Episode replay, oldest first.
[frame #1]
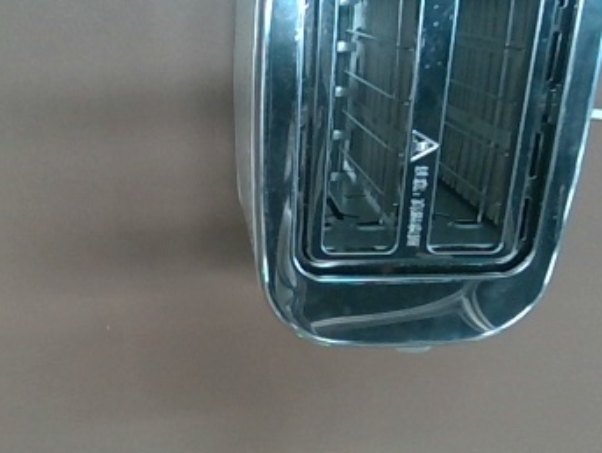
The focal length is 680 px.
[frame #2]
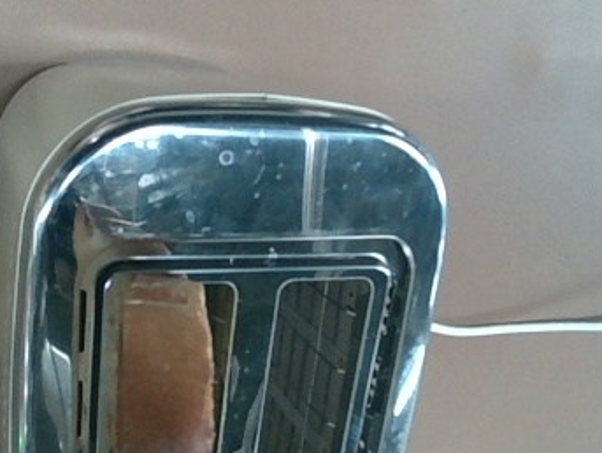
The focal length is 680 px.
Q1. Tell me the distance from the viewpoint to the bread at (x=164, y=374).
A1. 13.6cm

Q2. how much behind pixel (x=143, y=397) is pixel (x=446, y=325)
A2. 39.1cm

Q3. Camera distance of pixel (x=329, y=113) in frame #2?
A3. 22.5cm

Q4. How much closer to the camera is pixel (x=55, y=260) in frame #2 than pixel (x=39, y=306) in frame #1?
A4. 31.9cm

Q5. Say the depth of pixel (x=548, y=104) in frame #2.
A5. 50.3cm

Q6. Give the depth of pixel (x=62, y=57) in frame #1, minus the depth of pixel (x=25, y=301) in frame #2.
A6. 25.8cm

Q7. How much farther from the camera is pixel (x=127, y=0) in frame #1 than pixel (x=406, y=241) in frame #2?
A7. 20.5cm

